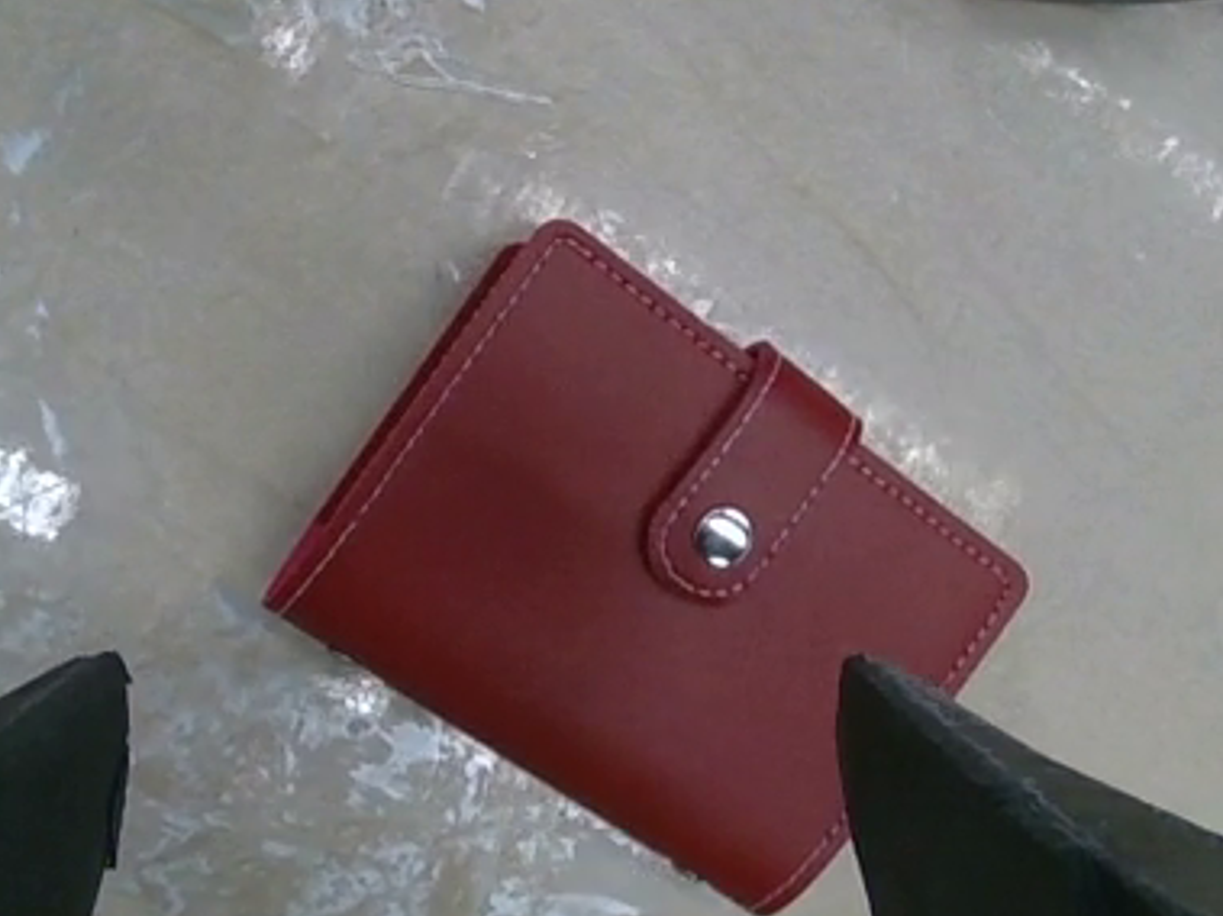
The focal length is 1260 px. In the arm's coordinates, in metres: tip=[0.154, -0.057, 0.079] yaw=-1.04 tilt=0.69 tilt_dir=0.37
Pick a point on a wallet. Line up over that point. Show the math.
Wallet: at (614, 540)
Where the gripper would land: (448, 583)
Gap right in the image: about 0.026 m
Gap up in the image: about 0.007 m
Image right, in the arm's axes = (cos(yaw), sin(yaw)) = (cos(-1.04), sin(-1.04)) = (0.506, -0.862)
Image up, in the arm's axes = (-sin(yaw), cos(yaw)) = (0.862, 0.506)
Move = gap right * image right + gap up * image up = 0.026 * (0.506, -0.862) + 0.007 * (0.862, 0.506) = (0.019, -0.019) m
New position = tip + move = (0.154, -0.057) + (0.019, -0.019) = (0.173, -0.076) m
Distance to move = sqrt(0.019^2 + (-0.019)^2) = 0.027 m
Lined up already (within 0.02 m)? 0.027 >= 0.02, so no
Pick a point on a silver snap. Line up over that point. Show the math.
Silver snap: at (724, 540)
Where the gripper would land: (448, 583)
Gap right in the image: about 0.043 m
Gap up in the image: about 0.007 m
Image right, in the arm's axes = (cos(yaw), sin(yaw)) = (cos(-1.04), sin(-1.04)) = (0.506, -0.862)
Image up, in the arm's axes = (-sin(yaw), cos(yaw)) = (0.862, 0.506)
Move = gap right * image right + gap up * image up = 0.043 * (0.506, -0.862) + 0.007 * (0.862, 0.506) = (0.028, -0.034) m
New position = tip + move = (0.154, -0.057) + (0.028, -0.034) = (0.182, -0.091) m
Distance to move = sqrt(0.028^2 + (-0.034)^2) = 0.044 m
Lined up already (within 0.02 m)? 0.044 >= 0.02, so no
